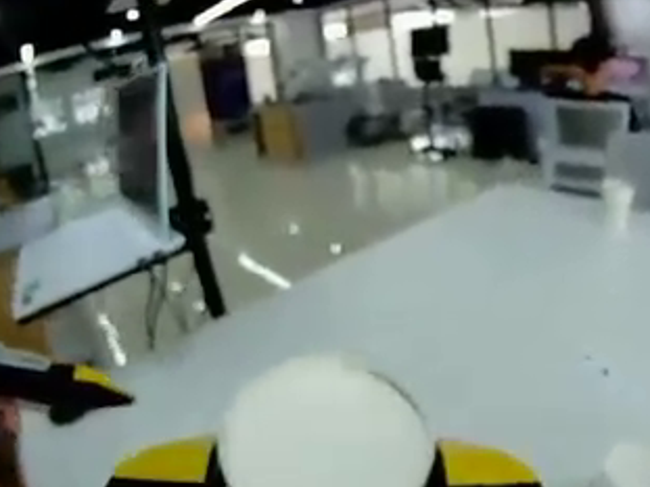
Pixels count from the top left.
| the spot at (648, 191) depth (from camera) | 848 mm. |
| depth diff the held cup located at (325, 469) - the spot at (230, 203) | -4299 mm. |
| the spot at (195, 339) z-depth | 638 mm. |
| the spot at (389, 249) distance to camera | 844 mm. |
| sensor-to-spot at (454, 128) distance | 4966 mm. |
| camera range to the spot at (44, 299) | 502 mm. |
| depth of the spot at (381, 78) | 5423 mm. |
